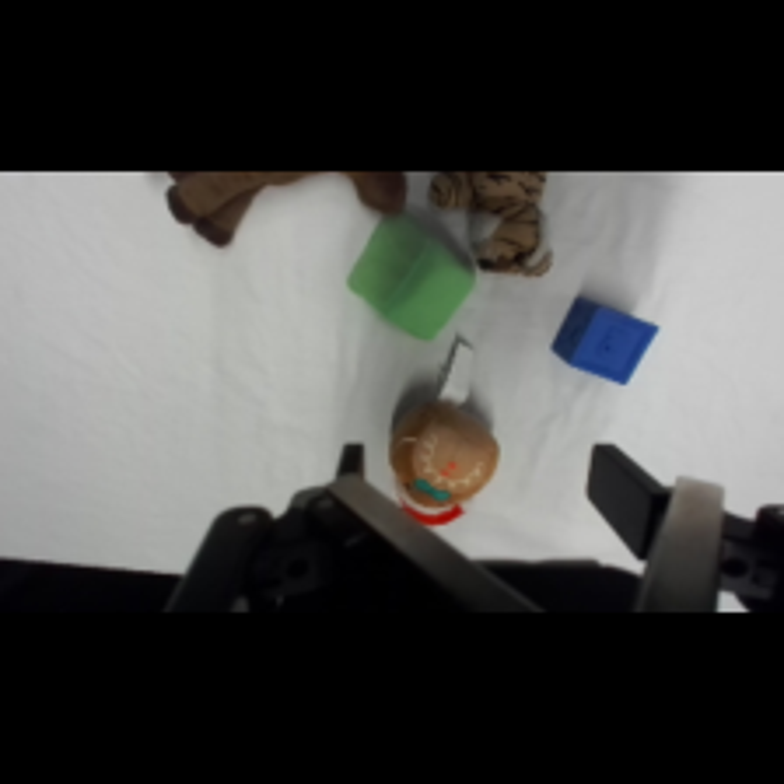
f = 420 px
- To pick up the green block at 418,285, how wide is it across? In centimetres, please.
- approximately 9.7 cm
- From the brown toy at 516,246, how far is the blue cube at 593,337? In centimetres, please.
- approximately 9.9 cm
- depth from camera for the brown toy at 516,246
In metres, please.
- approximately 0.338 m
